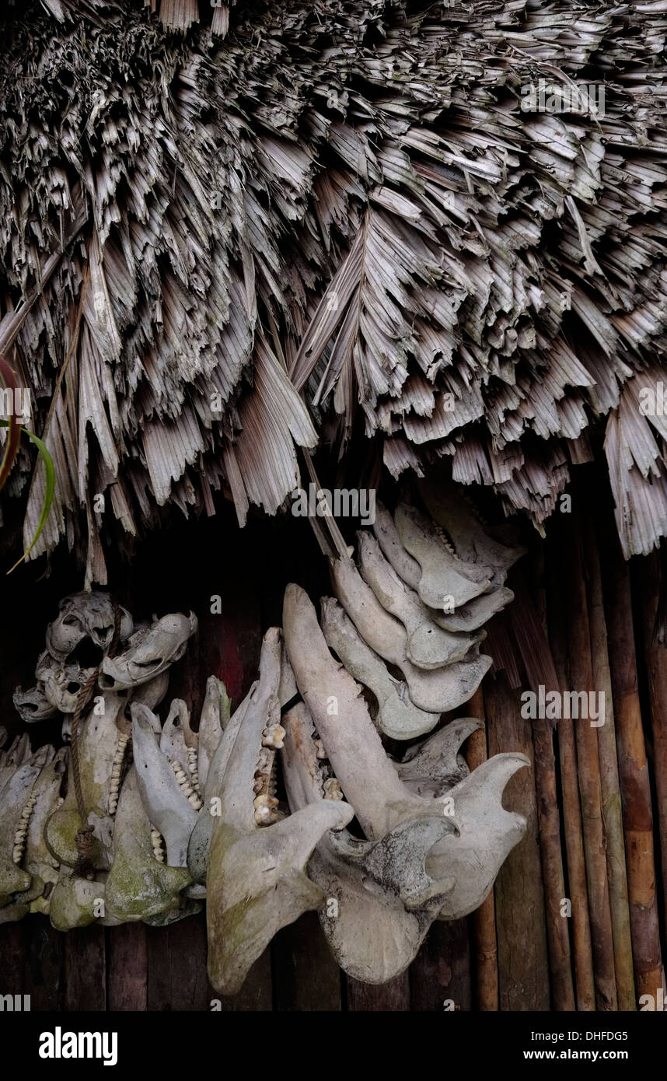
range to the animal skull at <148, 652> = 99 centimeters
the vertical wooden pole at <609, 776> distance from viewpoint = 107 centimeters
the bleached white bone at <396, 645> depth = 98 centimeters
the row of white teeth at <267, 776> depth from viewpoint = 92 centimeters
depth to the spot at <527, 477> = 93 centimeters
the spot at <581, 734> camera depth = 107 centimeters
